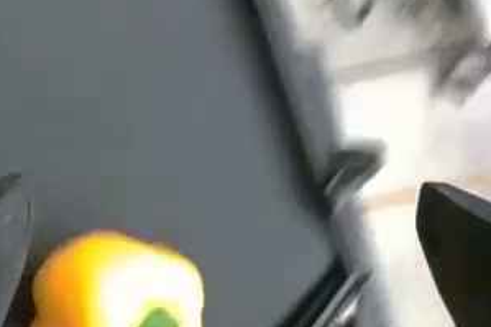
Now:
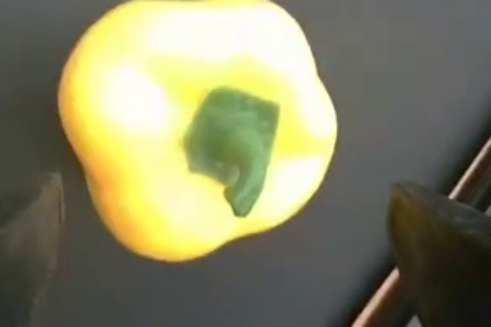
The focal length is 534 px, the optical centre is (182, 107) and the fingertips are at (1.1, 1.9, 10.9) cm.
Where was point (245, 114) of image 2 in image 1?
[167, 326]
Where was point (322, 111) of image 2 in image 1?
out of view
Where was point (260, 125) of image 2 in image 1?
out of view
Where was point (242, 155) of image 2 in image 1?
out of view
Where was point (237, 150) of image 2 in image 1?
out of view
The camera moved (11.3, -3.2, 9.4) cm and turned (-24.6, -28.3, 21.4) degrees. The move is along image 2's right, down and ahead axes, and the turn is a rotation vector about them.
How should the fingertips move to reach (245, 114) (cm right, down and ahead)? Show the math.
Match in image 1: (167, 326)
Lens distortion: small
With the camera's turn undone = (167, 326) rotated by (24.6, 28.3, -21.4) degrees = (485, 36)
Parallax in x = 485 - 245 = 240 px
Pixels from centre = 485 - 182 = 303 px
Depth = (focal length × move right - pixels from centre × move ahead) / parallax = (534 × 11.3 - 303 × 9.4) / 240 = (6034.2 - 2848.2) / 240 = 3186 / 240 = 13.3 cm
Right of the camera = (x - centre x) × depth / focal length = (245 - 182) × 13.3 / 534 = 1.6 cm
Down from the camera = (y - centre y) × depth / focal length = (114 - 107) × 13.3 / 534 = 0.2 cm
Offset = (right, down, depth) - fingertips = (1.6, 0.2, 13.3) - (1.1, 1.9, 10.9) = (0.5, -1.7, 2.4) cm
Would closing now pinch that exact spot? no
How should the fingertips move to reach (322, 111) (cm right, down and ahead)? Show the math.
Match in image 1: out of view, so can't triangulate
Estimated depth ≈ 14.3 cm
Right of the camera = (x - centre x) × depth / focal length = (322 - 182) × 14.3 / 534 = 3.7 cm
Down from the camera = (y - centre y) × depth / focal length = (111 - 107) × 14.3 / 534 = 0.1 cm
Offset = (right, down, depth) - fingertips = (3.7, 0.1, 14.3) - (1.1, 1.9, 10.9) = (2.6, -1.8, 3.4) cm
Would closing now pinch that exact spot? no
